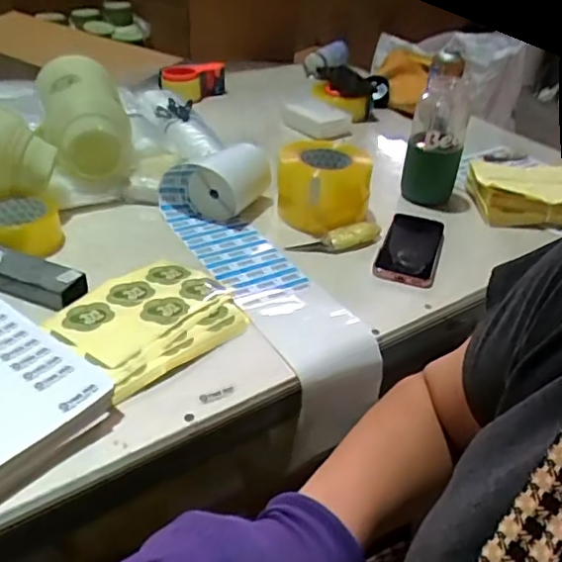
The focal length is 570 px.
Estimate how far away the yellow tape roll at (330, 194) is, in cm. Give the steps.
Edges: (320, 140), (320, 237)
Physical size ≈ 14.5 cm
Size in the image = 237 - 140 = 97 px
Depth = focal length * physical size / size in the image = 570 * 14.5 / 97 = 85.2 cm
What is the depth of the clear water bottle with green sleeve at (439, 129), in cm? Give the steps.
Edges: (454, 51), (423, 206)
Physical size ≈ 24.8 cm
Size in the image = sqrt((454 - 423)^2 + (206 - 51)^2) = 158 px
Depth = focal length * physical size / size in the image = 570 * 24.8 / 158 = 89.5 cm
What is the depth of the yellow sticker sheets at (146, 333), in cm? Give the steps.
Edges: (43, 325), (248, 321)
Physical size ≈ 23.4 cm
Size in the image = sqrt((248 - 43)^2 + (325 - 321)^2) = 205 px
Depth = focal length * physical size / size in the image = 570 * 23.4 / 205 = 65.1 cm
